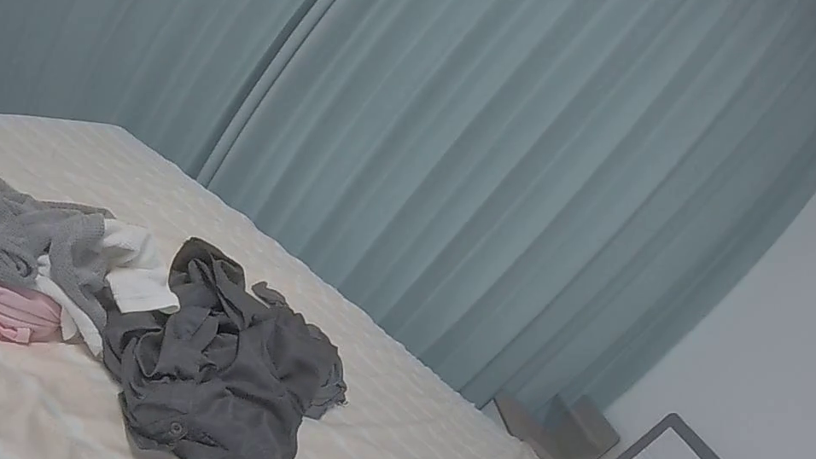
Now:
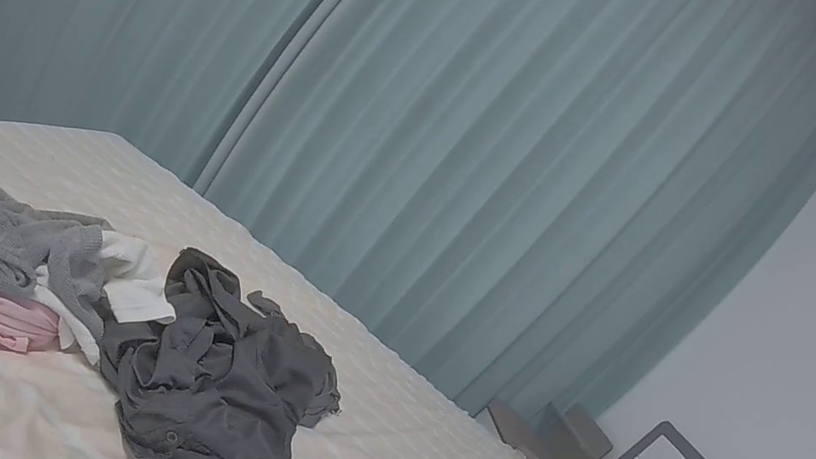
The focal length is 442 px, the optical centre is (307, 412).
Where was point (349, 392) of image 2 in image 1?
[355, 382]
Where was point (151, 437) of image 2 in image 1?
[155, 428]
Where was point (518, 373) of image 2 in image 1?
[525, 365]
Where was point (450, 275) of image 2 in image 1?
[456, 266]
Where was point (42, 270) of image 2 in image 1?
[43, 260]
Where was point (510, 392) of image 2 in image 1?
[517, 385]
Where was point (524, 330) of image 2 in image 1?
[531, 321]
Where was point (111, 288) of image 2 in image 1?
[114, 278]
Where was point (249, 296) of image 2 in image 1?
[254, 286]
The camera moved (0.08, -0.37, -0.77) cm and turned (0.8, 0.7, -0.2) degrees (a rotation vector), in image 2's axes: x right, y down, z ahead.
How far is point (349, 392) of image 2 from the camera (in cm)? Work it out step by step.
In image 1: (355, 382)
Lens distortion: small
Without the rotation = (355, 382) rotated by (-0.8, -0.7, 0.2) degrees = (350, 388)
Disparity in y = 388 − 392 = -4 px, too small to triangulate
Depth ≈ 88.4 cm
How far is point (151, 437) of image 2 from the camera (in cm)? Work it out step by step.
In image 1: (155, 428)
Lens distortion: small
Without the rotation = (155, 428) rotated by (-0.8, -0.7, 0.2) degrees = (149, 434)
Disparity in y = 434 − 437 = -3 px, too small to triangulate
Depth ≈ 42.2 cm
